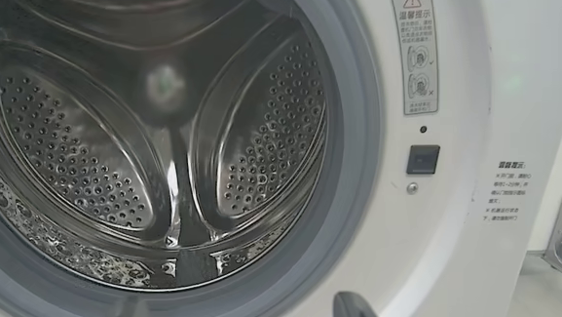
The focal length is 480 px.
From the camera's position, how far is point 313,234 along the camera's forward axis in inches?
14.47

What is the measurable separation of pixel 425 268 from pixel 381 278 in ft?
0.11

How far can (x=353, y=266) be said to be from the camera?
37.8 centimetres

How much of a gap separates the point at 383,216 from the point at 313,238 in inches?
2.18

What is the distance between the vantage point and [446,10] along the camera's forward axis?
0.33 meters

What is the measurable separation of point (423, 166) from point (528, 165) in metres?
0.07

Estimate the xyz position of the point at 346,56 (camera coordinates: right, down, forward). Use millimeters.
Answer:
(40, -63, 325)

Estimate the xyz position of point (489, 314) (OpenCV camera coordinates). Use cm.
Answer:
(17.4, 13.0, 39.5)

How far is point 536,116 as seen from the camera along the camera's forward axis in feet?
1.16

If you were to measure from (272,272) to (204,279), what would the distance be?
0.06 meters

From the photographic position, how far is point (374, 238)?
0.37m

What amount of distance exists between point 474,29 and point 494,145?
0.08 metres

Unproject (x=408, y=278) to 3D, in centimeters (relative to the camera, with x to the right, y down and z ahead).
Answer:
(10.1, 9.4, 37.5)

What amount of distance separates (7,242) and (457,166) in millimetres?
333

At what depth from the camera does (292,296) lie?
0.38 m

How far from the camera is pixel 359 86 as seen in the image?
333 millimetres

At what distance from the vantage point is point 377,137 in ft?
1.15

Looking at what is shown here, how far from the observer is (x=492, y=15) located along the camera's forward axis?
32.8cm
